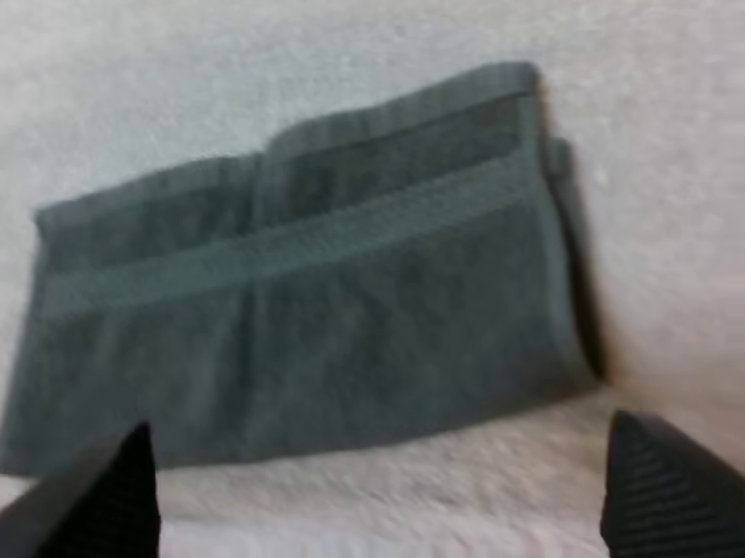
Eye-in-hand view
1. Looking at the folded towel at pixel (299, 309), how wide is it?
6.0 inches
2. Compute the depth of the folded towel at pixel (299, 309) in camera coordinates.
14.6 inches
